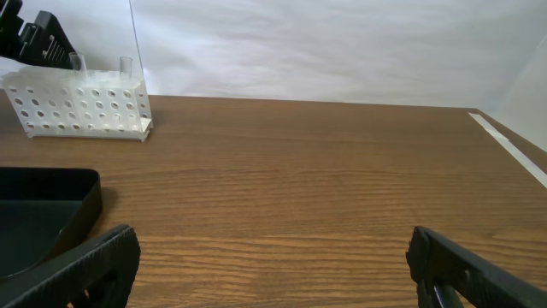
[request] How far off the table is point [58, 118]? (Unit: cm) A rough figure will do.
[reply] 3 centimeters.
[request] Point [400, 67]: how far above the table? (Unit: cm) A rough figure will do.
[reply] 9 centimeters.
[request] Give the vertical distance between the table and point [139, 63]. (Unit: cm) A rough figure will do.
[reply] 7 centimeters.
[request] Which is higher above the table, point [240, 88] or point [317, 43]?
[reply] Point [317, 43].
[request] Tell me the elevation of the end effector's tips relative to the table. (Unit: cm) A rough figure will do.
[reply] 17 centimeters.
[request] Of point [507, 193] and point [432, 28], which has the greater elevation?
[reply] Point [432, 28].
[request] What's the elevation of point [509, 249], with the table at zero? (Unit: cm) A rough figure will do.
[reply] 0 centimeters.
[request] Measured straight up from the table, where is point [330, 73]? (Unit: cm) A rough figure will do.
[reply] 6 centimeters.
